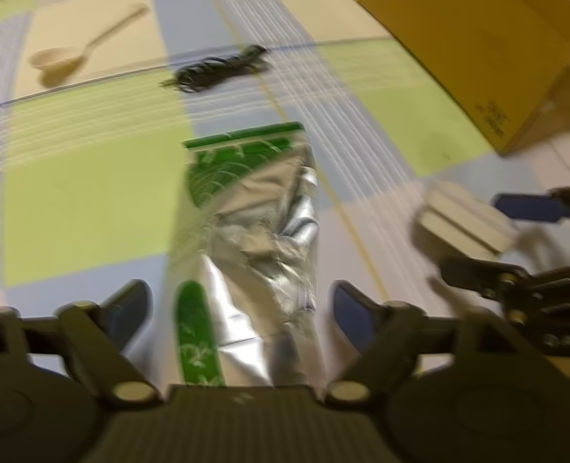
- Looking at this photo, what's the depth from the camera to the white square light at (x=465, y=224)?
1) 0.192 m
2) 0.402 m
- 1
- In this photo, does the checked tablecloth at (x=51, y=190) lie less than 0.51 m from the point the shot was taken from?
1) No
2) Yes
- 2
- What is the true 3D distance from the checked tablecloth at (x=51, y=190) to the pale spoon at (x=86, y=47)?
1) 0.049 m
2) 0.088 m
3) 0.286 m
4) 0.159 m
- 4
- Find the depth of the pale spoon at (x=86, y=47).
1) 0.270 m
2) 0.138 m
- 1
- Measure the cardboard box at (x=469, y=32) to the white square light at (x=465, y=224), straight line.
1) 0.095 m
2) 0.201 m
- 2
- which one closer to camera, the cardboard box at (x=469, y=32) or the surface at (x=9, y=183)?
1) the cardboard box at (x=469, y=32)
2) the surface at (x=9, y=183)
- 2
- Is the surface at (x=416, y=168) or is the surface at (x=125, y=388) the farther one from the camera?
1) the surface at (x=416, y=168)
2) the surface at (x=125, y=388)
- 1
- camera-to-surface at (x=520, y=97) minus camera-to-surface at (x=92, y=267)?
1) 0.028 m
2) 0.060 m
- 2
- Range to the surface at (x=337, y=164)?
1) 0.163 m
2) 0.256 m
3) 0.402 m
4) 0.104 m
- 2
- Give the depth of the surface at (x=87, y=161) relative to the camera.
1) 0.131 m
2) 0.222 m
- 2
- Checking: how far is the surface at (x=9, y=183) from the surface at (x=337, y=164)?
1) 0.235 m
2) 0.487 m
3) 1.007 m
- 1
